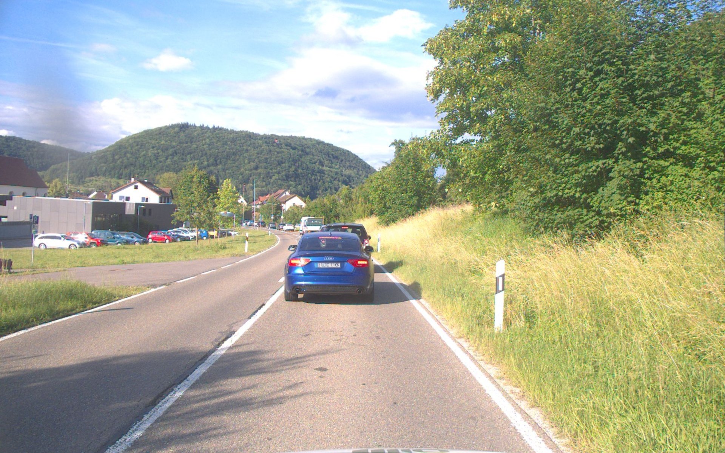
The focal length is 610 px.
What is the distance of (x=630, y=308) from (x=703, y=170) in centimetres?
834

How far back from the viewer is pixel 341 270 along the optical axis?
1156 cm

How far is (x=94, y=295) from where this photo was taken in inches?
458

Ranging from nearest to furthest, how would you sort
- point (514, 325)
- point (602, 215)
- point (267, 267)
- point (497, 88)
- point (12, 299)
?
point (514, 325)
point (12, 299)
point (602, 215)
point (267, 267)
point (497, 88)

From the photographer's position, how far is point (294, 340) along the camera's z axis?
815 cm

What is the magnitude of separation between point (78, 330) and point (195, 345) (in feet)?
7.03

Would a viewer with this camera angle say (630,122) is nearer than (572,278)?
No

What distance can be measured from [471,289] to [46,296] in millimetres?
8020

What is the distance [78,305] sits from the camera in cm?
1059

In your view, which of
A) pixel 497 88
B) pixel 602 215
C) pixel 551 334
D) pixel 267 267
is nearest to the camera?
pixel 551 334

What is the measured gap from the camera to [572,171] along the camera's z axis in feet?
51.1

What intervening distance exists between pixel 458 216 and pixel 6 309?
32912 millimetres

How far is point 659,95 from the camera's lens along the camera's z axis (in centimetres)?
1513

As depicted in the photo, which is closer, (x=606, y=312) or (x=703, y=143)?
(x=606, y=312)

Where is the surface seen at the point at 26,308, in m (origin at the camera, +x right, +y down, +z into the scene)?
(-5.32, 1.28, 9.51)

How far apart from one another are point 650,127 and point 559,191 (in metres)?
2.80

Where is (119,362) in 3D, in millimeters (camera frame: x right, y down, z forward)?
(-2716, 1460, 6661)

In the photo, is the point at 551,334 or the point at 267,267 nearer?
the point at 551,334

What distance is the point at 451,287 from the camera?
542 inches

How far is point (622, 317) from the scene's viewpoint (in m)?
7.83

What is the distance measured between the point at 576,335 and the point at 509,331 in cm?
92

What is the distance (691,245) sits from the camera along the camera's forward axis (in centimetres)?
872

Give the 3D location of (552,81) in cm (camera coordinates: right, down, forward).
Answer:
(520, -381, 1726)
